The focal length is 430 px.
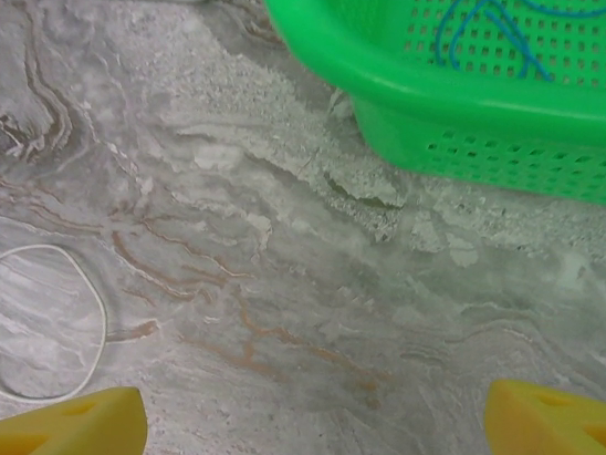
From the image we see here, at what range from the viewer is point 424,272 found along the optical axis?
186 mm

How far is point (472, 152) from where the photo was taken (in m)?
0.152

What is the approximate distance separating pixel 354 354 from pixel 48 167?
17.9cm

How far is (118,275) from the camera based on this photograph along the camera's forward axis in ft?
0.645

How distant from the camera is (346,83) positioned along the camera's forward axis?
0.114m

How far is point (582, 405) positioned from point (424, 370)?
0.325 ft

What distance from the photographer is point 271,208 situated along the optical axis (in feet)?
0.667

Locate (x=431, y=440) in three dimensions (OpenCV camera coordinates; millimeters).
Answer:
(49, 81, 160)

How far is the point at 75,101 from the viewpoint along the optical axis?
0.238 m

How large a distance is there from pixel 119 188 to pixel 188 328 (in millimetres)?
80

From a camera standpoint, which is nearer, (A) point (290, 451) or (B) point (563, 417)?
(B) point (563, 417)

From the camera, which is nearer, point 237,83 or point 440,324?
point 440,324

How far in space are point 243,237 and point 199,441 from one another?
0.086 m

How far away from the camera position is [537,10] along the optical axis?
0.229 metres

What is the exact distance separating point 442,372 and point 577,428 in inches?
4.18

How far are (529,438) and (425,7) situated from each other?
22.7 cm

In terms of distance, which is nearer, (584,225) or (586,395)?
(586,395)

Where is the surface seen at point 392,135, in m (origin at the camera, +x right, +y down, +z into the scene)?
(0.033, -0.034, 0.163)

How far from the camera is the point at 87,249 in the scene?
0.203 m

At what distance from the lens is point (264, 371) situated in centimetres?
17.5

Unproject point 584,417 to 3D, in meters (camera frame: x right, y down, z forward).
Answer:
(0.047, 0.032, 0.070)

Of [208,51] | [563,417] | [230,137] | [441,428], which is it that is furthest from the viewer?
[208,51]

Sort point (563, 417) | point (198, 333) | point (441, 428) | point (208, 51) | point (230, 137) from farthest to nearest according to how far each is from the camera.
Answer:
1. point (208, 51)
2. point (230, 137)
3. point (198, 333)
4. point (441, 428)
5. point (563, 417)
